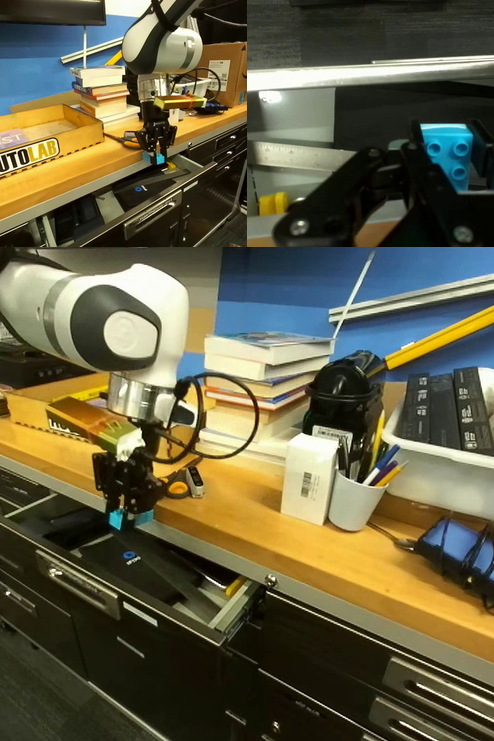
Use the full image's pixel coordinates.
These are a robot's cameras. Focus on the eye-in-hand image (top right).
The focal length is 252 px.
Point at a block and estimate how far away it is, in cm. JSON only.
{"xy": [449, 147], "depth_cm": 15.2}
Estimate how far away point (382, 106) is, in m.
0.289
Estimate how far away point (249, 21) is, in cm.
100.3
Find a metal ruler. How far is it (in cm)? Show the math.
Position in the image: (296, 154)
Opposite edges: (297, 168), (299, 145)
Size in the image = √((299 − 297)² + (168 − 145)²) = 23 px
Physical size ≈ 2.8 cm
Distance from the camera = focal length × physical size ÷ size in the image = 252 × 2.8 ÷ 23 = 30.7 cm
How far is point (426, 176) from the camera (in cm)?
9.6
